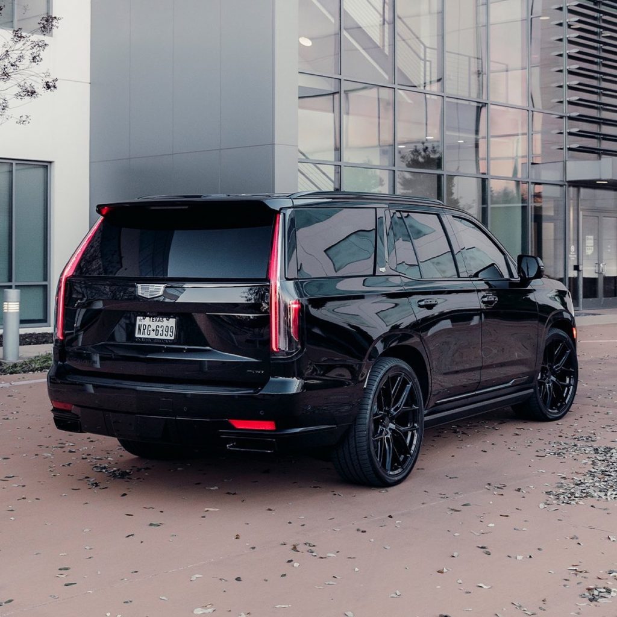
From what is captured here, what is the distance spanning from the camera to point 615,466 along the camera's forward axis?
6.61m

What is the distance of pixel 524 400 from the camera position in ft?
26.0

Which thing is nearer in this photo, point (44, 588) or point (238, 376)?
point (44, 588)

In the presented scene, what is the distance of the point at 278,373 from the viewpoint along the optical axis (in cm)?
527

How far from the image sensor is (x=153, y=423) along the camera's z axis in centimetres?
541

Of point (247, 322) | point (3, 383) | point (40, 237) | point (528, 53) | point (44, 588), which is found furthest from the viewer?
point (528, 53)

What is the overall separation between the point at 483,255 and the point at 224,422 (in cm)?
297

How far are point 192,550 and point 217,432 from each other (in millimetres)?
736

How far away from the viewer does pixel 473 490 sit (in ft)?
19.6

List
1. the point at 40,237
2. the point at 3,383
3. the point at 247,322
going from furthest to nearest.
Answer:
the point at 40,237
the point at 3,383
the point at 247,322

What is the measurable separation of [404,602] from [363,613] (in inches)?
8.4

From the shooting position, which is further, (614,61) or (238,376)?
(614,61)

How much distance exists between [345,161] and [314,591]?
45.4 ft

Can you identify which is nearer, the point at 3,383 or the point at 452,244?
the point at 452,244

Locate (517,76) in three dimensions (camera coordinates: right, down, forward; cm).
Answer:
(462, -513, 2155)

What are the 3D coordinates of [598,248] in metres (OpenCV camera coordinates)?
(7.59, -1.57, 25.53)

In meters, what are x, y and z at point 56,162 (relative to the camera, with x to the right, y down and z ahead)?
(-4.65, -2.69, 18.03)

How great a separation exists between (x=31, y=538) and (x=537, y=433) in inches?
170

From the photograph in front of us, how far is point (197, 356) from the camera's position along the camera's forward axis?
5.38 meters

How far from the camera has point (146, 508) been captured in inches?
219

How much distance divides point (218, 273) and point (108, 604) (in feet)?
6.66

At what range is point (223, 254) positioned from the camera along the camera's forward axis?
18.1 feet

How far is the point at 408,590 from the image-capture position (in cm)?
424
